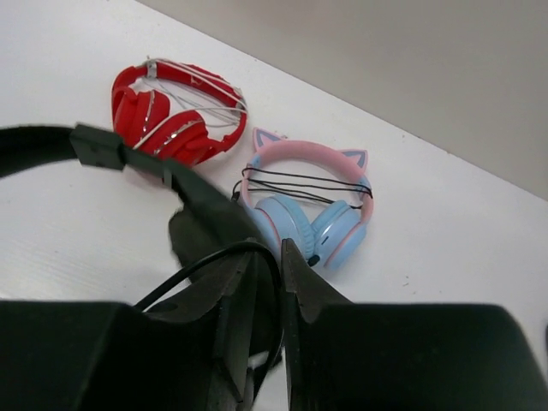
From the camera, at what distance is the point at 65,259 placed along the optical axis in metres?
0.340

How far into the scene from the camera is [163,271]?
36.3 cm

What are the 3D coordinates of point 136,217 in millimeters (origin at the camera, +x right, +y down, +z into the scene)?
(-166, 17, 384)

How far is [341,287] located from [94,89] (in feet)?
1.382

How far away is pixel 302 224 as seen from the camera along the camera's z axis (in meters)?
0.352

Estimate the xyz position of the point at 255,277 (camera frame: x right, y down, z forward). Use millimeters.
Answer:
(-11, 30, 137)

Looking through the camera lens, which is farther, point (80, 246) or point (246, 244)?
point (80, 246)

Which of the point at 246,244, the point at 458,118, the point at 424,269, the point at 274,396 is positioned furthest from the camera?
the point at 458,118

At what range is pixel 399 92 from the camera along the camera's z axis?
554 mm

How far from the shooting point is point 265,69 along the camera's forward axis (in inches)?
22.91

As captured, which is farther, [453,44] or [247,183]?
[453,44]

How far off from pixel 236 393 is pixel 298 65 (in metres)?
0.566

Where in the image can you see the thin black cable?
(201, 261)

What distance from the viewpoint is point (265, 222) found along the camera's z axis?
35.0 centimetres

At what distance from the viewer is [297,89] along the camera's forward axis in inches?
22.83

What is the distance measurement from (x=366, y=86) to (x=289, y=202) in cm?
30.8

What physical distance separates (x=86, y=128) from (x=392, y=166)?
0.471 m

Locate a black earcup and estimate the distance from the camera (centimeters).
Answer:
[206, 226], 17.9 centimeters

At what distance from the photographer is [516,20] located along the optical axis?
42.3 cm
